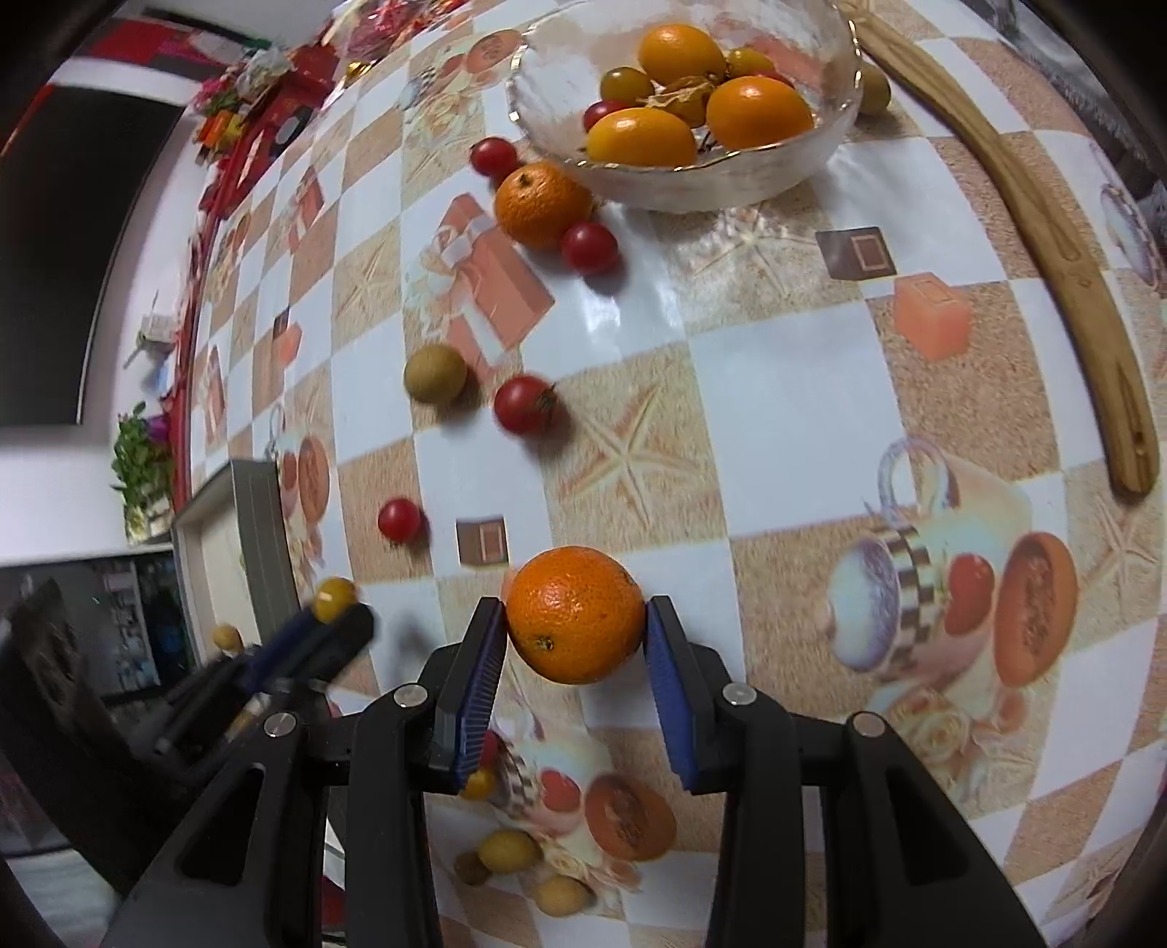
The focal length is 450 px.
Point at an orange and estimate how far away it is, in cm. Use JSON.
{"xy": [573, 604], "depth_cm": 10.6}
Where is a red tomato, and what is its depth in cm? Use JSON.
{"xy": [589, 248], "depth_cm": 13.7}
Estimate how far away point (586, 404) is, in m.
0.156
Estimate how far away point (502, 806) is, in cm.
18.3
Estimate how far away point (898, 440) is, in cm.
10.9
